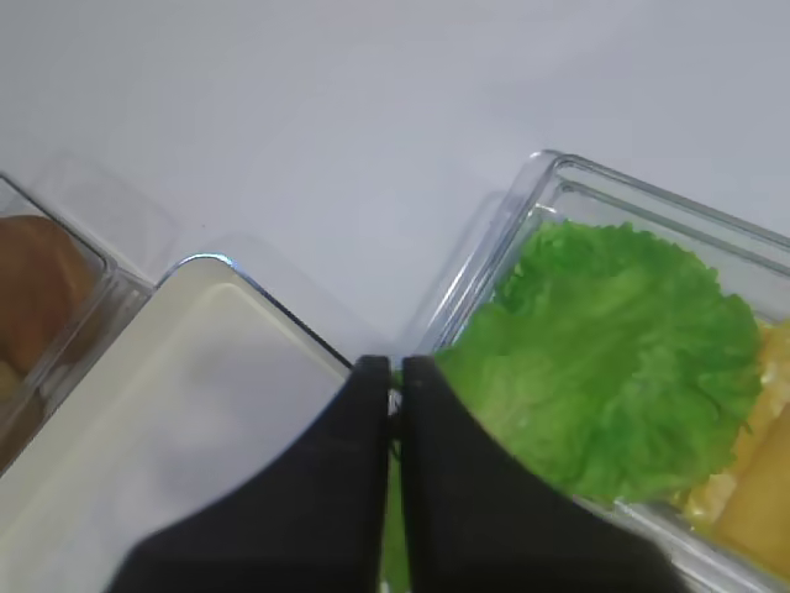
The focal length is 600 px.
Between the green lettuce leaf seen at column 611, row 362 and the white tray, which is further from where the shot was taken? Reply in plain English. The white tray, I'd say.
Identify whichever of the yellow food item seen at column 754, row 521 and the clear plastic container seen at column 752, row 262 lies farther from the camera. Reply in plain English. My answer is the clear plastic container.
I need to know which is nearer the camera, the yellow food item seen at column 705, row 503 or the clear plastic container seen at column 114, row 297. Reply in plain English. It looks like the yellow food item is nearer.
